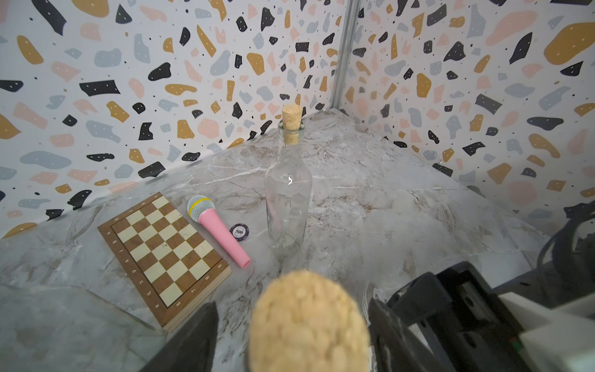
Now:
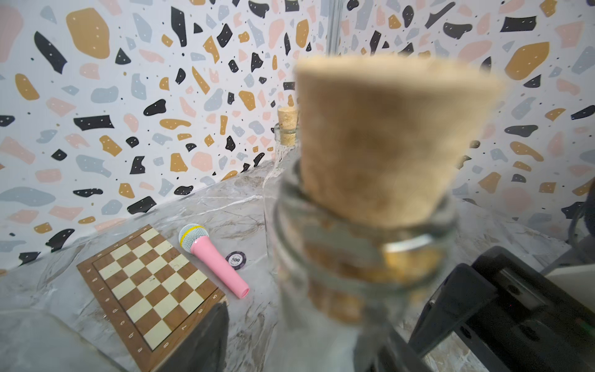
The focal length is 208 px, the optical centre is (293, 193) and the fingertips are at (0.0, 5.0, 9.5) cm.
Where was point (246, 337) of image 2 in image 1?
[246, 302]
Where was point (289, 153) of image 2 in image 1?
[291, 150]
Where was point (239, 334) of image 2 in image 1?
[240, 298]
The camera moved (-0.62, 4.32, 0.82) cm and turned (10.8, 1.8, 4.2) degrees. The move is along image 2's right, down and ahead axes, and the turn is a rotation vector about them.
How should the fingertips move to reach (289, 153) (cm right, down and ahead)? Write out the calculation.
In image 1: (291, 150)
Lens distortion: small
With the camera's turn undone = (291, 150) rotated by (-10.8, -1.8, -4.2) degrees = (283, 190)
Disparity in y = 190 - 153 = 37 px
Pixels from centre = 190 - 193 = -3 px
Depth = (focal length * move down - pixels from centre * move ahead) / disparity = (208 * 4.32 - (-3) * 0.82) / 37 = (898.56 - (-2.46)) / 37 = 901.02 / 37 = 24.4 cm
Right of the camera ~ -0.5 cm
Down from the camera ~ -4.4 cm
Offset = (right, down, depth) - fingertips = (-0.5, -4.4, 24.4) - (0.0, 5.0, 9.5) = (-0.5, -9.4, 14.9) cm
Between the fingers? no
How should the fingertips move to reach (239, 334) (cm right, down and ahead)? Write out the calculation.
In image 1: (240, 298)
Lens distortion: small
With the camera's turn undone = (240, 298) rotated by (-10.8, -1.8, -4.2) degrees = (236, 359)
Disparity in y = 359 - 334 = 25 px
Pixels from centre = 359 - 193 = 166 px
Depth = (focal length * move down - pixels from centre * move ahead) / disparity = (208 * 4.32 - 166 * 0.82) / 25 = (898.56 - 136.12) / 25 = 762.44 / 25 = 30.5 cm
Right of the camera ~ -8.0 cm
Down from the camera ~ 19.2 cm
Offset = (right, down, depth) - fingertips = (-8.0, 19.2, 30.5) - (0.0, 5.0, 9.5) = (-8.0, 14.2, 21.0) cm
Between the fingers? no
